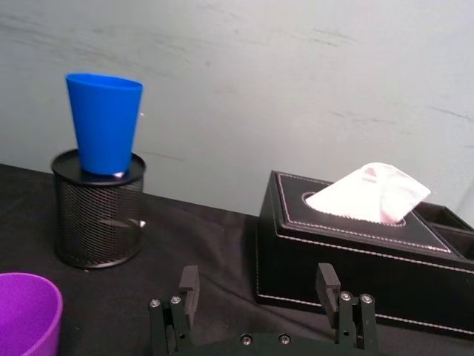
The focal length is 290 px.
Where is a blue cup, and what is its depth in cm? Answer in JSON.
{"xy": [104, 100], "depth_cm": 23.4}
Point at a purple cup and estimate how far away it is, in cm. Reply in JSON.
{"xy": [30, 298], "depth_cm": 17.4}
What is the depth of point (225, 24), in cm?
56.6
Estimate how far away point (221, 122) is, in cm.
64.6
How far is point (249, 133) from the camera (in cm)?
65.1
